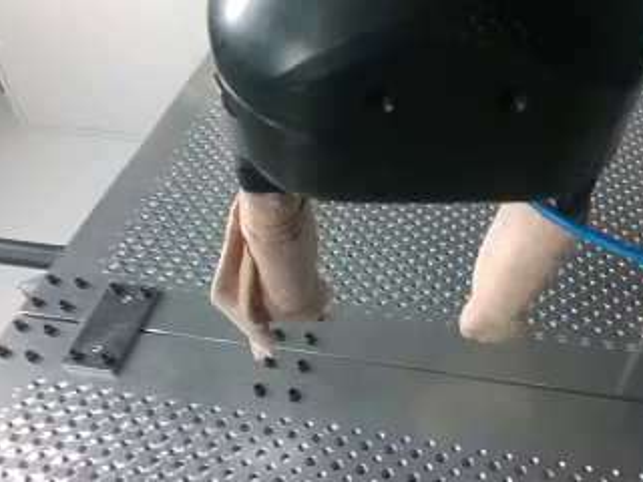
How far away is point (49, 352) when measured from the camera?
22.45 inches

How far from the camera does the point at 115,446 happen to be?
49.6 centimetres

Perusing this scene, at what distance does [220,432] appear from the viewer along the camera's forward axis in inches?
19.54

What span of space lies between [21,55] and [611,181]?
1.793m

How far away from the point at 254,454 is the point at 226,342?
11.8 centimetres

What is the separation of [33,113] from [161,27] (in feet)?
2.044

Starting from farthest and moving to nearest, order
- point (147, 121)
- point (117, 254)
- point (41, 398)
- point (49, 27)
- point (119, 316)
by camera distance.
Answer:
point (147, 121), point (49, 27), point (117, 254), point (119, 316), point (41, 398)

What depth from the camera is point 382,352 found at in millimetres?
542

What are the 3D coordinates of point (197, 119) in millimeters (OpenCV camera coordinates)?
(-166, -164, 844)

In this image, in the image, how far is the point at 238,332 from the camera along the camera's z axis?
57.1 centimetres

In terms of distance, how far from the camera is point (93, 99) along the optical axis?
6.479 ft

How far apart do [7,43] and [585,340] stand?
190.2 centimetres

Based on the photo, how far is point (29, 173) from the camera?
193.6 centimetres

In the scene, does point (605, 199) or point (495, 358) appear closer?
point (495, 358)

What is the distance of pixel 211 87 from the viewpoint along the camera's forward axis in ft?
2.963

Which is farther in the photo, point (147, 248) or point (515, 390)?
point (147, 248)

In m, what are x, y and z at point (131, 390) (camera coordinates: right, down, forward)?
(-0.162, 0.128, 0.533)

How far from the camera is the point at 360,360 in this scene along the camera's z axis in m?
0.538

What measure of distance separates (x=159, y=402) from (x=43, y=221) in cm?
141.3

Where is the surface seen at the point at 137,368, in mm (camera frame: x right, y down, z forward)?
(-162, 113, 550)

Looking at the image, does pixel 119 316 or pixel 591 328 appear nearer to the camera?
pixel 591 328

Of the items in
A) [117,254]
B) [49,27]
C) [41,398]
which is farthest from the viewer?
[49,27]

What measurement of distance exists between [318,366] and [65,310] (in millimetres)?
256
